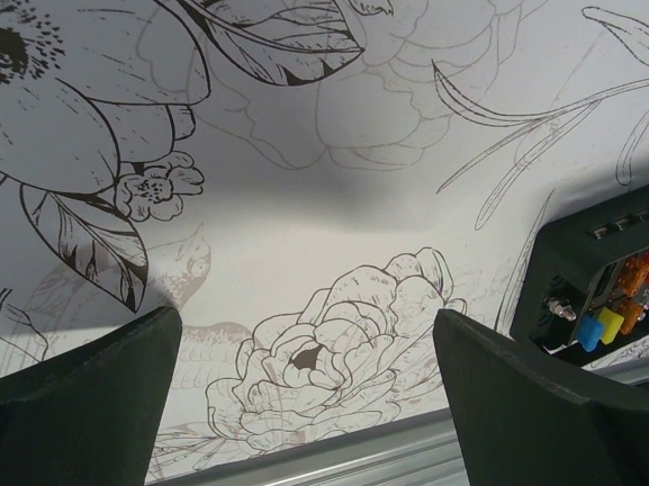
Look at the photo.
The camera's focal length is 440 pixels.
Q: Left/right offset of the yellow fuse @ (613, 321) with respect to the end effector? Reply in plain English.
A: The horizontal offset in the image from the tool tip to the yellow fuse @ (613, 321) is 159 millimetres right.
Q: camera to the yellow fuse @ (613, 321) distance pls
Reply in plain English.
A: The picture puts the yellow fuse @ (613, 321) at a depth of 219 millimetres.
